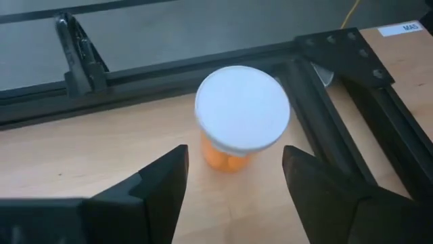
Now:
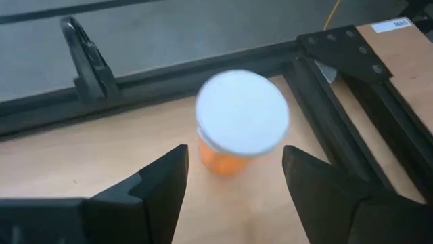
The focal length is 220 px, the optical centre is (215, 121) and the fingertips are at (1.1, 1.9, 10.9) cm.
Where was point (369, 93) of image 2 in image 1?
[368, 98]
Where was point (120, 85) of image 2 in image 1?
[111, 80]
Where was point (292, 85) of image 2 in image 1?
[287, 87]
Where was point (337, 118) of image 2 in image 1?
[330, 122]
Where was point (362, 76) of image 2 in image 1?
[361, 81]
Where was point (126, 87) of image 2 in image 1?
[116, 82]
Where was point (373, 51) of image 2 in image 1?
[374, 54]
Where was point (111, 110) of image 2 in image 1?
[103, 105]
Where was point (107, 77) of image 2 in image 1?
[96, 72]
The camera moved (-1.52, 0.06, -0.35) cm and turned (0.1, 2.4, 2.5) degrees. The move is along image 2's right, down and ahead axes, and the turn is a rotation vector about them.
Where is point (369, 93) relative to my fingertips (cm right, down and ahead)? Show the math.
Match in image 1: (368, 98)
Lens distortion: small
Corrected for the turn = (368, 98) rotated by (-0.1, -2.4, -2.5) degrees = (354, 93)
Disparity in x = 354 - 369 = -15 px
Pixels from centre = 354 - 215 = 139 px
Depth = (focal length × move right - pixels from centre × move ahead) / disparity = (220 × (-1.52) - 139 × (-0.35)) / (-15) = (-334.4 - (-48.65)) / (-15) = -285.75 / (-15) = 19.1 cm
Right of the camera = (x - centre x) × depth / focal length = (369 - 215) × 19.1 / 220 = 13.4 cm
Down from the camera = (y - centre y) × depth / focal length = (93 - 121) × 19.1 / 220 = -2.4 cm
Offset = (right, down, depth) - fingertips = (13.4, -2.4, 19.1) - (1.1, 1.9, 10.9) = (12.3, -4.3, 8.2) cm
Between the fingers? no
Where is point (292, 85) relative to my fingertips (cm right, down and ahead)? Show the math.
Match in image 1: (287, 87)
Lens distortion: small
Corrected for the turn = (287, 87) rotated by (-0.1, -2.4, -2.5) degrees = (275, 85)
Disparity in x = 275 - 292 = -17 px
Pixels from centre = 275 - 215 = 60 px
Depth = (focal length × move right - pixels from centre × move ahead) / disparity = (220 × (-1.52) - 60 × (-0.35)) / (-17) = (-334.4 - (-21)) / (-17) = -313.4 / (-17) = 18.4 cm
Right of the camera = (x - centre x) × depth / focal length = (292 - 215) × 18.4 / 220 = 6.4 cm
Down from the camera = (y - centre y) × depth / focal length = (85 - 121) × 18.4 / 220 = -3.0 cm
Offset = (right, down, depth) - fingertips = (6.4, -3.0, 18.4) - (1.1, 1.9, 10.9) = (5.3, -4.9, 7.5) cm
Between the fingers? no
